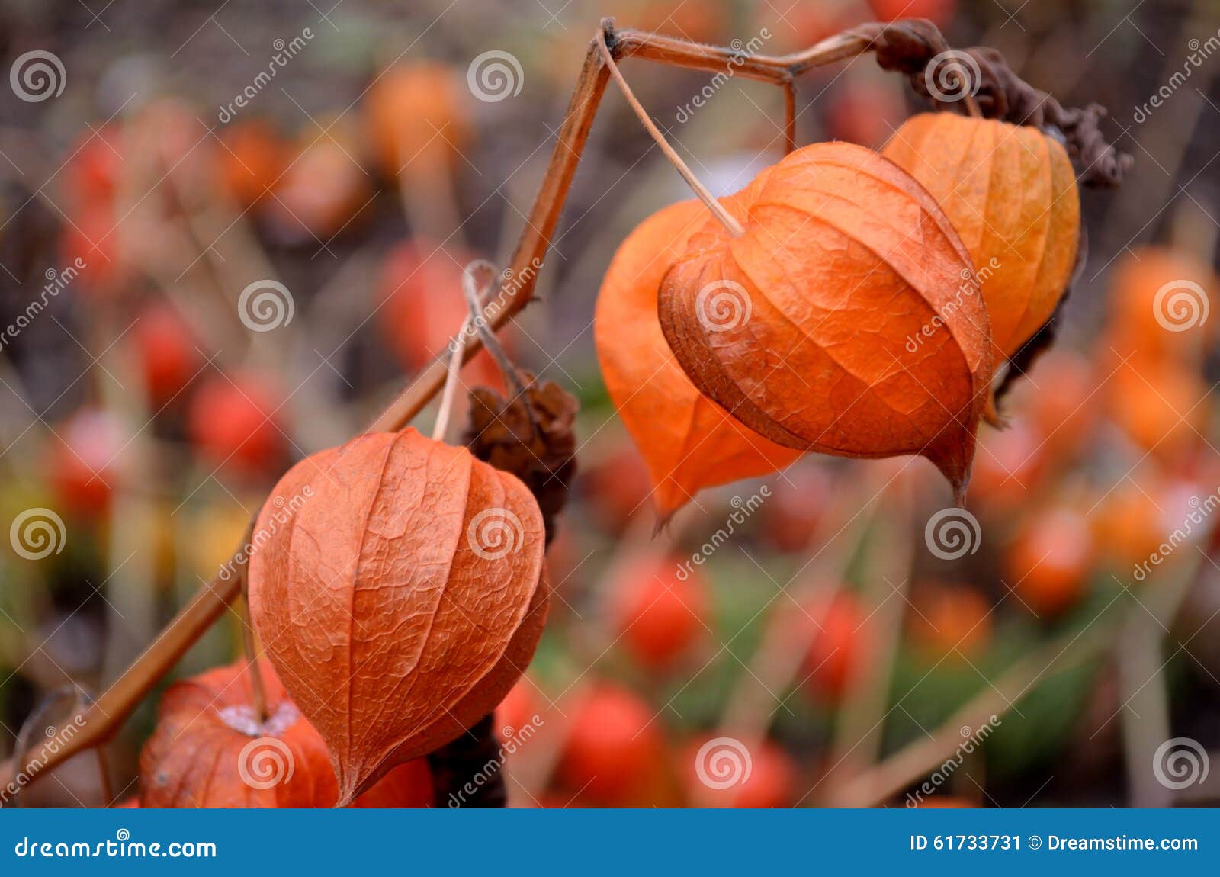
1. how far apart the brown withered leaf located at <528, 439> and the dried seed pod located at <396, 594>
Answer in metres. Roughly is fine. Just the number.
0.05
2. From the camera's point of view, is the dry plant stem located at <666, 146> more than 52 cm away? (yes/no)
no
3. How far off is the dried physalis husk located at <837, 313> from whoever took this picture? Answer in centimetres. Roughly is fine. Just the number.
21
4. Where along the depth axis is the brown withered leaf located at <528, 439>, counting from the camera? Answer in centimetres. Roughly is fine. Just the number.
27
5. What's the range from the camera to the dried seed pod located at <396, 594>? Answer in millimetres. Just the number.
217
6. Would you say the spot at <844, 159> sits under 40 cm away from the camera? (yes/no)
yes
